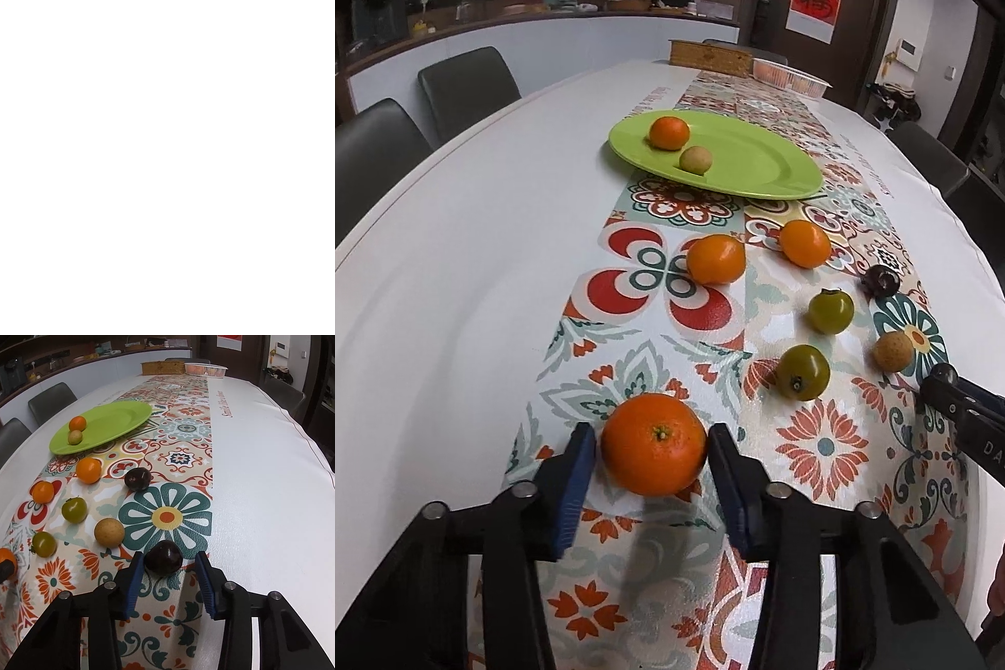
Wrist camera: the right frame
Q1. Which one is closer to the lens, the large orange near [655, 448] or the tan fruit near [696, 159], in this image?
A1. the large orange

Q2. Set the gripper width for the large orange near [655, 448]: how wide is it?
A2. 1.5 in

